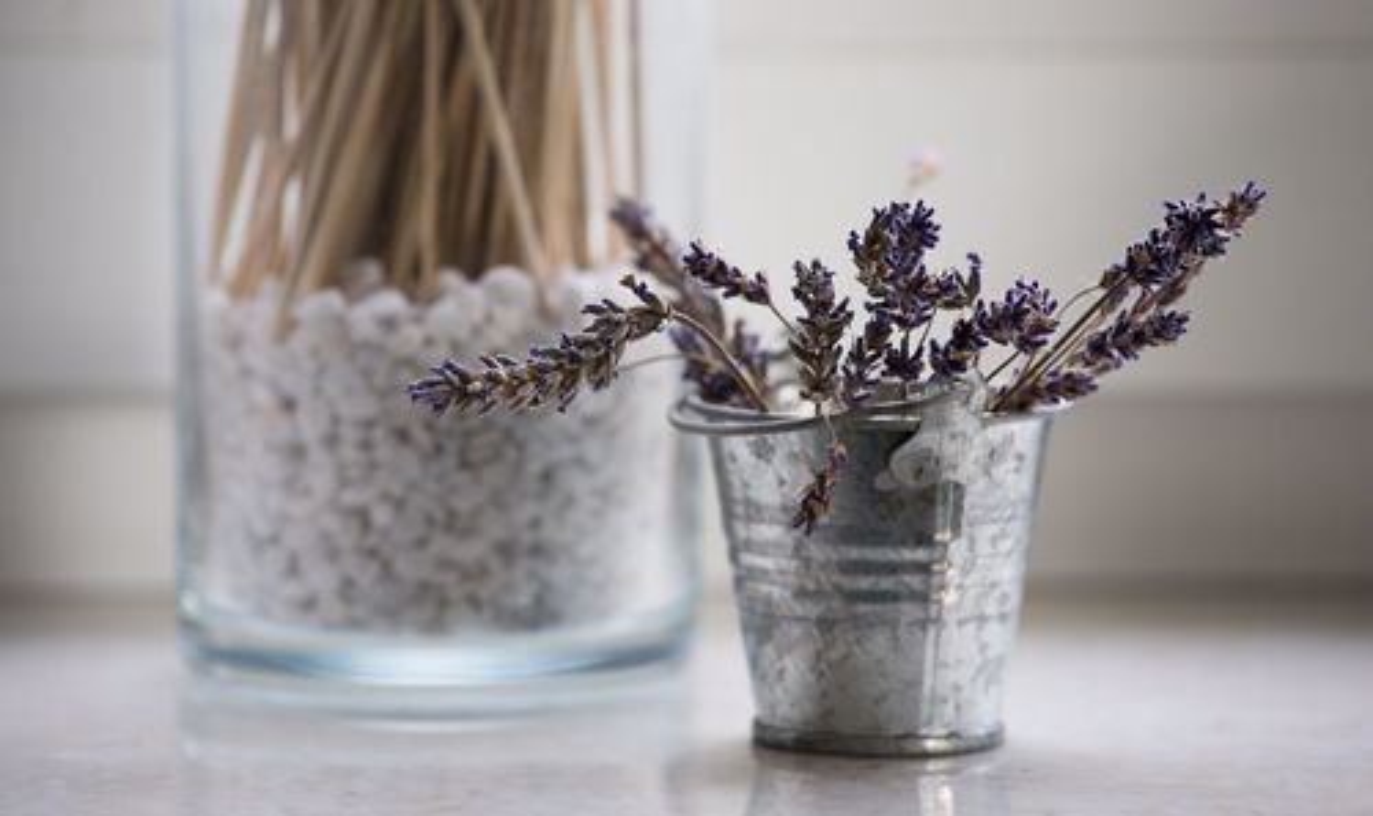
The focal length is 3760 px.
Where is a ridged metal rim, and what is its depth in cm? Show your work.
Position in the image: (860, 416)
Edge pixels: (668, 421), (1069, 405)
Span in the image = sqrt((1069 - 668)**2 + (421 - 405)**2) = 401 px
Actual span ~ 6.2 cm
Depth = focal length * actual span / span in the image = 3760 * 6.2 / 401 = 58.1 cm
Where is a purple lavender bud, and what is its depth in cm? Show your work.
Position in the image: (547, 361)
Edge pixels: (429, 408), (671, 314)
Span in the image = sqrt((671 - 429)**2 + (408 - 314)**2) = 260 px
Actual span ~ 3.7 cm
Depth = focal length * actual span / span in the image = 3760 * 3.7 / 260 = 53.5 cm
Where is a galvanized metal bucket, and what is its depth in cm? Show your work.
Position in the image: (877, 570)
Edge pixels: (869, 410), (888, 754)
Span in the image = sqrt((888 - 869)**2 + (754 - 410)**2) = 345 px
Actual span ~ 5.2 cm
Depth = focal length * actual span / span in the image = 3760 * 5.2 / 345 = 56.7 cm
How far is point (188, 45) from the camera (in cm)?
66.5
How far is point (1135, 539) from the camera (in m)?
0.787
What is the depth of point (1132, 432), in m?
0.784
